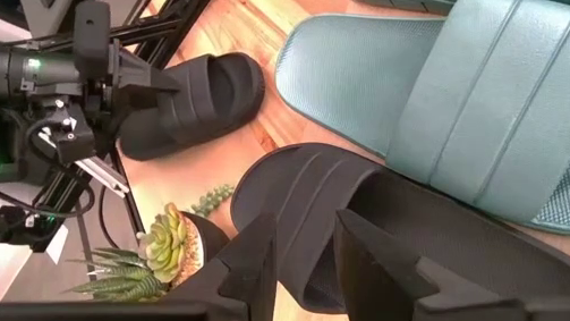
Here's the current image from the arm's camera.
[request] Quick sanity check: the point at (87, 204) more than 0.3 m out from the camera? True or false?
[reply] True.
[request] Of the point at (371, 69) and the point at (425, 227), which sits deeper in the scene?
[reply] My answer is the point at (371, 69).
[request] Assess if the point at (231, 145) is at a larger distance from the camera than the point at (354, 210). True or false?
[reply] True.
[request] Depth comparison between the point at (187, 148) and the point at (42, 3): which is farther?
[reply] I think the point at (42, 3).
